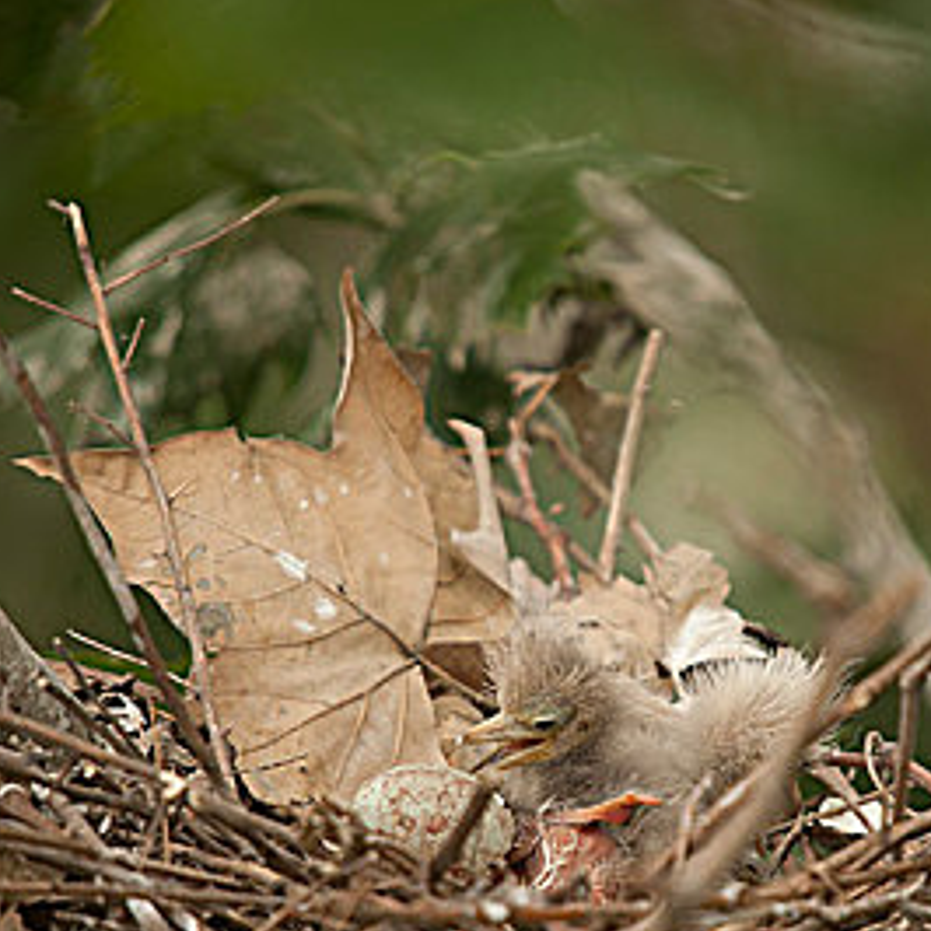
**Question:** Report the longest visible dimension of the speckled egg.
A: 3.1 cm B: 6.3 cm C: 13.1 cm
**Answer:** A: 3.1 cm

